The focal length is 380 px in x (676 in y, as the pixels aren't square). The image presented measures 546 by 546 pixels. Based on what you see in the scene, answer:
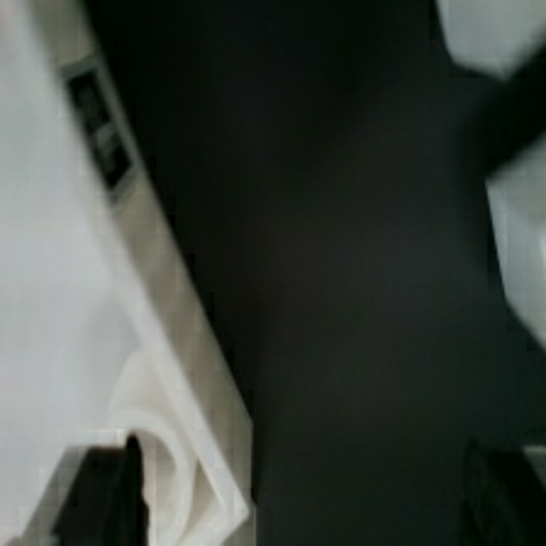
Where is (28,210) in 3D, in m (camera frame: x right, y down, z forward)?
(-0.084, -0.011, 0.131)

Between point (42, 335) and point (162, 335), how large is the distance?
59 millimetres

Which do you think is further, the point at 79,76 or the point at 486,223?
the point at 486,223

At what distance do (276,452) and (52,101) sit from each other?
106mm

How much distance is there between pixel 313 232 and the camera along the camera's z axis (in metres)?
0.14

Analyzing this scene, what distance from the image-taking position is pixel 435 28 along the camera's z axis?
127 millimetres

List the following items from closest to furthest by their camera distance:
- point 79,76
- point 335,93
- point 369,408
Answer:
point 79,76 < point 335,93 < point 369,408

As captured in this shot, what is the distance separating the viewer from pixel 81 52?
114 mm

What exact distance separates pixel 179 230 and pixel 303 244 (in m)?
0.04

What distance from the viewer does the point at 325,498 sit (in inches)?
6.49

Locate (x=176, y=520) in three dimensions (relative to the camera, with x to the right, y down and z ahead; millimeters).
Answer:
(-33, 47, 128)

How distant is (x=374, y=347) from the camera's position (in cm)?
15.1

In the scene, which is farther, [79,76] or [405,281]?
[405,281]

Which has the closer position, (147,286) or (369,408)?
(147,286)

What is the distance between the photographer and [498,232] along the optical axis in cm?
13.9

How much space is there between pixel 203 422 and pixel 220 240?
1.50 inches

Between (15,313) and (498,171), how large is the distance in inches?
6.88

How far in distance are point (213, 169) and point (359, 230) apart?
0.177 ft

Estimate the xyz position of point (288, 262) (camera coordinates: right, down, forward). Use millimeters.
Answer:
(4, -1, 141)

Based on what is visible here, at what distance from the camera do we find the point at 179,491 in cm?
12.8

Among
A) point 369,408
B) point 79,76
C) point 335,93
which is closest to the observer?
point 79,76

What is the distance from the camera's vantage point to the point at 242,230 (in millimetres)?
138

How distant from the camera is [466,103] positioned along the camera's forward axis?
13.2cm
